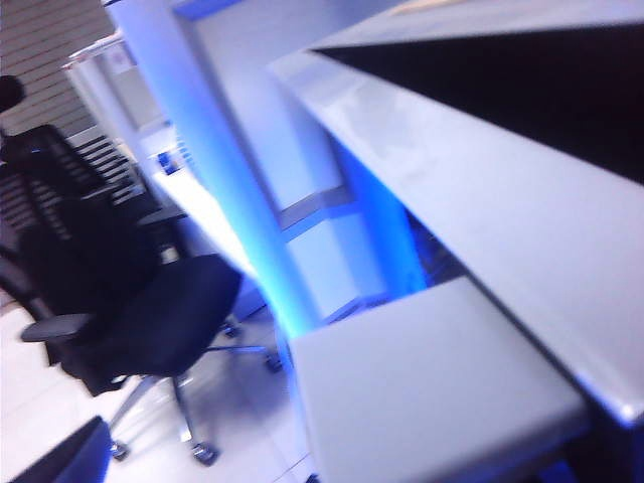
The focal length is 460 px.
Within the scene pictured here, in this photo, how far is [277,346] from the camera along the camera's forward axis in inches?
54.48

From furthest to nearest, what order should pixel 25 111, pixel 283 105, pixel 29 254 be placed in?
pixel 25 111 > pixel 29 254 > pixel 283 105

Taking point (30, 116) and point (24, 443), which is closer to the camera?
point (24, 443)

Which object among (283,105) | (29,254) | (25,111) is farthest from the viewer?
(25,111)

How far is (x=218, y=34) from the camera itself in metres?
0.474

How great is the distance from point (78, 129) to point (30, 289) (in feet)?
3.843

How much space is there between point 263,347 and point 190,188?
0.524 meters

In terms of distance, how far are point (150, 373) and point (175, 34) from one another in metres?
0.817

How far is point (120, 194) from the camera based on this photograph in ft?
5.128

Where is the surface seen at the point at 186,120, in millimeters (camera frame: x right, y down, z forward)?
(-146, -124, 476)

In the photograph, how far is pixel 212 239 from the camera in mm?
928

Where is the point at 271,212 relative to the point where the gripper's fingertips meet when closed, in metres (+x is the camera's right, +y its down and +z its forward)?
(-0.060, -0.070, 0.458)

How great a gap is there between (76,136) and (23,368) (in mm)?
965

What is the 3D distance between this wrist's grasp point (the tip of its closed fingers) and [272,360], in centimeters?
128.1

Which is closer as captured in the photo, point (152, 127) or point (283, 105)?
point (283, 105)

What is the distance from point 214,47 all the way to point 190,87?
0.163 ft

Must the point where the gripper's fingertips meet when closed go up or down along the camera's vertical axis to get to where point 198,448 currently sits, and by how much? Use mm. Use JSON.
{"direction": "down", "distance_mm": 471}

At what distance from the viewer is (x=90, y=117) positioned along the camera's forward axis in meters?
2.048

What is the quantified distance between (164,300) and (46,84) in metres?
1.360

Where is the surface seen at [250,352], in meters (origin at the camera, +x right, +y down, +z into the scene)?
(-0.236, 0.342, 1.392)

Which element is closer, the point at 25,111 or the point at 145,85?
the point at 145,85

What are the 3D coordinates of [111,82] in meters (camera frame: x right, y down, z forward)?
(-0.581, -0.424, 1.234)

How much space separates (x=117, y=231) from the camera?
129.1 cm

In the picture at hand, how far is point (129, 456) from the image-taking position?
1.210 metres

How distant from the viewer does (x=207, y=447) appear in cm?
111.5

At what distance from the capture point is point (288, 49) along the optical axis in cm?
51.5
